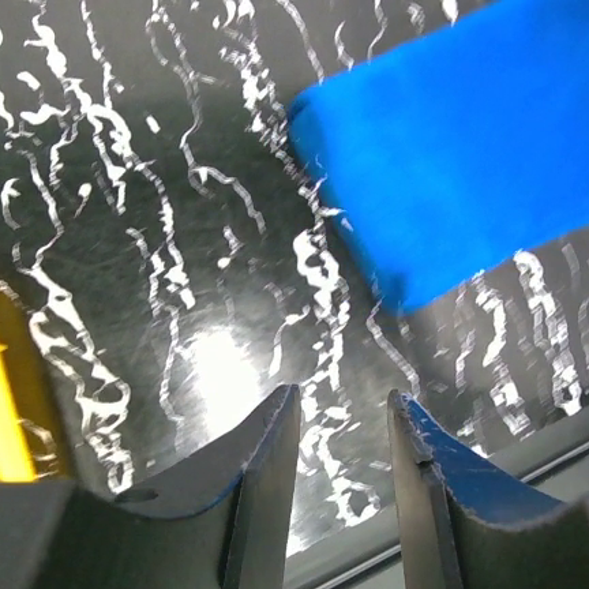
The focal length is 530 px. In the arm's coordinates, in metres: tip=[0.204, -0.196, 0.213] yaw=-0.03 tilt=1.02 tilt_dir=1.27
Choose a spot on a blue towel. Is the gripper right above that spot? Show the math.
Blue towel: pixel (528, 150)
Going straight down, the gripper lands at: (214, 390)
Offset right in the image ~ 0.195 m
Offset up in the image ~ 0.168 m
Image right, in the arm's axes = (cos(yaw), sin(yaw)) = (cos(-0.03), sin(-0.03)) = (1.000, -0.030)
Image up, in the arm's axes = (-sin(yaw), cos(yaw)) = (0.030, 1.000)
Move = offset right * image right + offset up * image up = 0.195 * (1.000, -0.030) + 0.168 * (0.030, 1.000) = (0.200, 0.162) m
Goal = tip + move = (0.204, -0.196) + (0.200, 0.162) = (0.404, -0.034) m
Length of the move = sqrt(0.200**2 + 0.162**2) = 0.257 m
Lined up (within 0.02 m)? 0.257 >= 0.02, so no
